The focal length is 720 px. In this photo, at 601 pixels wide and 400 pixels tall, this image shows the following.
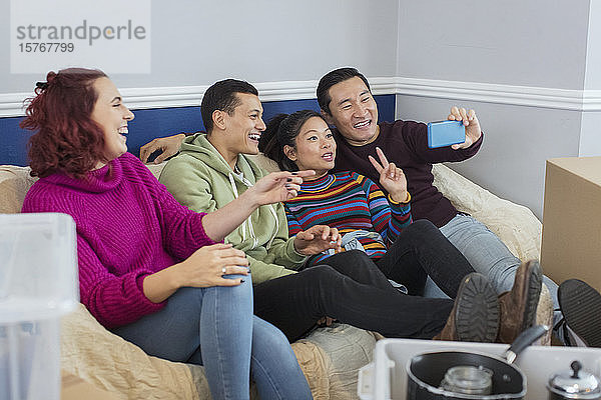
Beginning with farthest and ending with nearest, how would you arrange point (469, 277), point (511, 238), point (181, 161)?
point (511, 238) > point (181, 161) > point (469, 277)

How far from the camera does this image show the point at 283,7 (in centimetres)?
262

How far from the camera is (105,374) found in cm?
141

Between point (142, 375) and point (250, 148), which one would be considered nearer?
point (142, 375)

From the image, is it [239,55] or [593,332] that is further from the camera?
[239,55]

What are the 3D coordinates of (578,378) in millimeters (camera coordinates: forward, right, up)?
(1008, 388, -249)

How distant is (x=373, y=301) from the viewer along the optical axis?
1623 millimetres

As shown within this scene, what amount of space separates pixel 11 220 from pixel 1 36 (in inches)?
44.5

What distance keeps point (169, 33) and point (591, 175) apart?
4.53 feet

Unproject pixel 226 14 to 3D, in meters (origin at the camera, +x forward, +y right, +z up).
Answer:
(2.48, -0.25, 0.64)

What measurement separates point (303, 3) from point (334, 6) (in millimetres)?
155

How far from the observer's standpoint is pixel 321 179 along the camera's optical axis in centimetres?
223

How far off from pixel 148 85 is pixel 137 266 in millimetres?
893

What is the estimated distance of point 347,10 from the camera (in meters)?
2.80

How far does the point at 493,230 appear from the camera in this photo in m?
2.37

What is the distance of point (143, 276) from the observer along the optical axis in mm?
1496

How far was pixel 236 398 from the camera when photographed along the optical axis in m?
1.46

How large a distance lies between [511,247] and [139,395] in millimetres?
1336

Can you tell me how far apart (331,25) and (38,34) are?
1121mm

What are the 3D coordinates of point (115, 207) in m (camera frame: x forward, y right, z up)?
(1.62, -0.41, -0.02)

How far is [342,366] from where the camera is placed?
1.75 meters

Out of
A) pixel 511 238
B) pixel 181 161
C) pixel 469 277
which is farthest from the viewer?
pixel 511 238

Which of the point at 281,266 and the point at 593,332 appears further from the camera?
the point at 281,266
